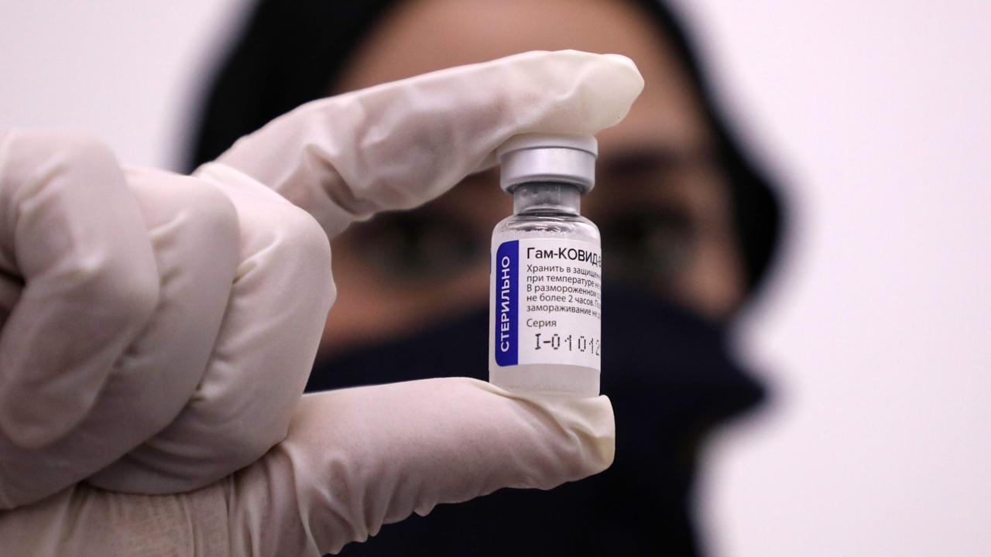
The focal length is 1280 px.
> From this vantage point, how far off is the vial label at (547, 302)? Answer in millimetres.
Approx. 176 millimetres.
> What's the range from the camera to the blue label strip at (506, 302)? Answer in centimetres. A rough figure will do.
Approx. 18 centimetres.
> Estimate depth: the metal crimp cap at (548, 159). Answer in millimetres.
Approx. 182 millimetres.
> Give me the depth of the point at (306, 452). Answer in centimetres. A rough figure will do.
Approx. 18 centimetres.
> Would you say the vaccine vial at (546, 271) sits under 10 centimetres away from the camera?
No.
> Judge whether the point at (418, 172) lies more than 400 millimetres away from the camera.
No.
